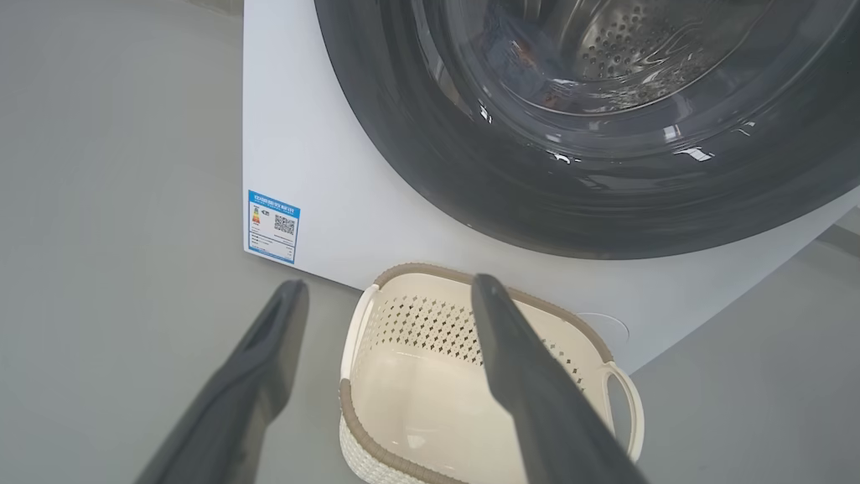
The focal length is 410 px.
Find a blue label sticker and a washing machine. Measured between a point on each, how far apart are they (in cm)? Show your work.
Blue label sticker: at (272, 215), depth ~ 48.3 cm
Washing machine: at (578, 108), depth ~ 35.1 cm
Offset in the image plane ~ 31.7 cm
Depth offset = 48.3 - 35.1 = 13.2 cm
Straight-line distance = sqrt(offset in the image plane**2 + depth offset**2) = sqrt(31.7**2 + 13.2**2) = 34.3 cm
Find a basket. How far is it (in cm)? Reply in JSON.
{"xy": [425, 427], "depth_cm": 46.2}
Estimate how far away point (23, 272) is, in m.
0.45
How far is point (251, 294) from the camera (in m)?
0.52
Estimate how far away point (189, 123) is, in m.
0.72
